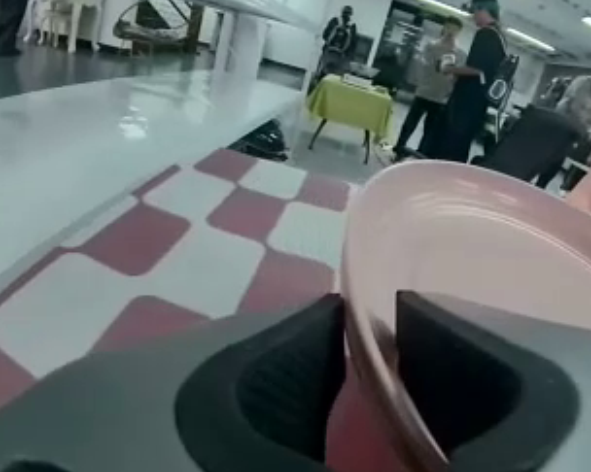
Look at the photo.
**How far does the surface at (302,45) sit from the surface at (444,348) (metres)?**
Approx. 5.35 metres

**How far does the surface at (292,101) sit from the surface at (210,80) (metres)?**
Approx. 0.44 metres

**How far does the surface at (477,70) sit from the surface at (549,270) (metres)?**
Approx. 2.11 metres

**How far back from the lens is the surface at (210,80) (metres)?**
Approx. 1.37 metres

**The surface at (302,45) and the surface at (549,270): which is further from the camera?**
The surface at (302,45)

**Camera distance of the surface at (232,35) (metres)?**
Approx. 1.60 metres

